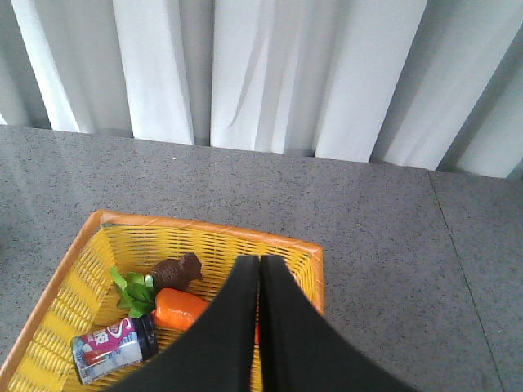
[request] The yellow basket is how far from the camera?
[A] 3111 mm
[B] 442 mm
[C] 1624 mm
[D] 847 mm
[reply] [B]
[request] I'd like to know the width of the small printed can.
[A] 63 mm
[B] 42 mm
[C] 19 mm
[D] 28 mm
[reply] [B]
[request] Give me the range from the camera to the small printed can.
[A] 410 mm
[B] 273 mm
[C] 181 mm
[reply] [A]
